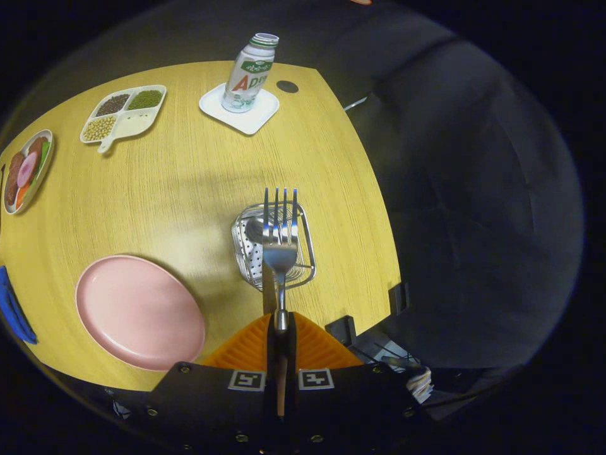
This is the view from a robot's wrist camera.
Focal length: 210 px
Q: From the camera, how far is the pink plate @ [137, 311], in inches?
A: 7.6 in
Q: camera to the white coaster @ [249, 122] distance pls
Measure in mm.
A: 324 mm
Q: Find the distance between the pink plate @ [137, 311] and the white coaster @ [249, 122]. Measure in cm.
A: 39.6 cm
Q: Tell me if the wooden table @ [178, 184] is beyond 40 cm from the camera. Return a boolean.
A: false
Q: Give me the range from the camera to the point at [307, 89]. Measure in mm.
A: 427 mm
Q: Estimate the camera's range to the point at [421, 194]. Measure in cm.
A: 65.5 cm
